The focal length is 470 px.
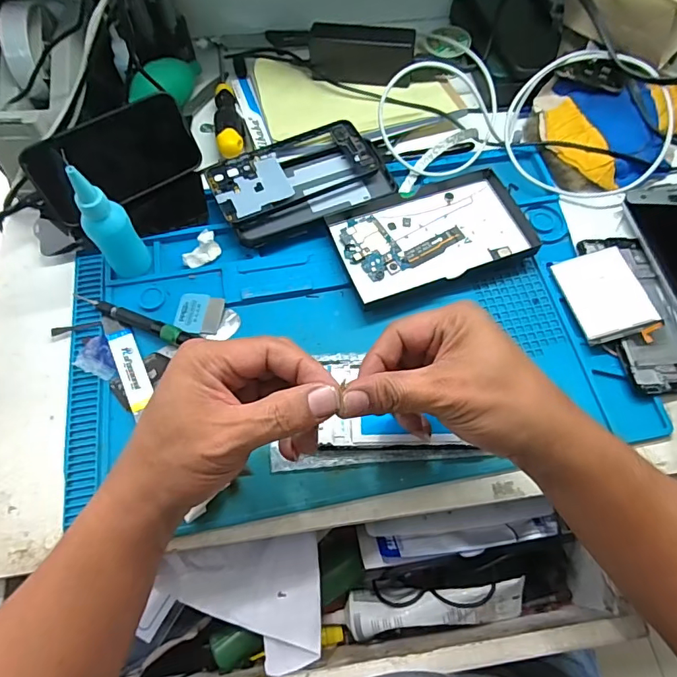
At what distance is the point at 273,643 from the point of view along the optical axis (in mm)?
350

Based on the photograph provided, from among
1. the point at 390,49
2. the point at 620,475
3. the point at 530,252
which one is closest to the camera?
the point at 620,475

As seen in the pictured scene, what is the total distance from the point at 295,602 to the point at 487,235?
1.191ft

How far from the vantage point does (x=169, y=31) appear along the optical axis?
1.683 ft

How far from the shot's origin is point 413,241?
1.469 feet

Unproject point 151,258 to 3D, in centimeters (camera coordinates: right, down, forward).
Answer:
(-17.7, -7.5, 44.4)

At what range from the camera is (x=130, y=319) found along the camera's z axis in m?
0.414

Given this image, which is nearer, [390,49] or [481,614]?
[481,614]

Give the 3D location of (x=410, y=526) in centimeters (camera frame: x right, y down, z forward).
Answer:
(6.1, 15.9, 39.6)

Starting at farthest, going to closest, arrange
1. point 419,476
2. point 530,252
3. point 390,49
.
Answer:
point 390,49, point 530,252, point 419,476

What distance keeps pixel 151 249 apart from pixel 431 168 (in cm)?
29.4

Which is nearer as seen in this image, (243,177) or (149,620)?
(149,620)

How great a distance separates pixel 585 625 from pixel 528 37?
0.604 m

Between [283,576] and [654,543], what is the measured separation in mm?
259

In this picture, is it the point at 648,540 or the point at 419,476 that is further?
the point at 419,476

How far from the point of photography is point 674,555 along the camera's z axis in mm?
264

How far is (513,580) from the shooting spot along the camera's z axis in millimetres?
379

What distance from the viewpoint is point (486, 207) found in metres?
0.467

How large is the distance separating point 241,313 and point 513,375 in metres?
0.248

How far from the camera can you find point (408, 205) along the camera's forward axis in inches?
18.26

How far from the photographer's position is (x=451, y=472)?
370 millimetres

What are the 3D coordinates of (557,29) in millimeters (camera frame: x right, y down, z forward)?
(260, -368, 558)

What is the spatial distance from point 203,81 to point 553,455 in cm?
55.0
